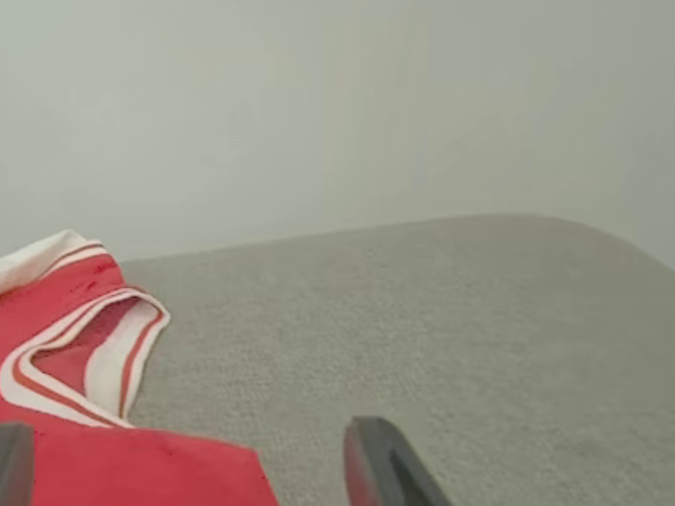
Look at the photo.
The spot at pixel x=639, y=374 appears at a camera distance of 339 mm.
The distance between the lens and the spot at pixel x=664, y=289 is 438 mm.
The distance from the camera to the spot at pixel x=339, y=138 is 631 mm.
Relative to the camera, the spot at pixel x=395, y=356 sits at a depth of 340 mm.
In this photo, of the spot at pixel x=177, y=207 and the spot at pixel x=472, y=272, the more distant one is the spot at pixel x=177, y=207.
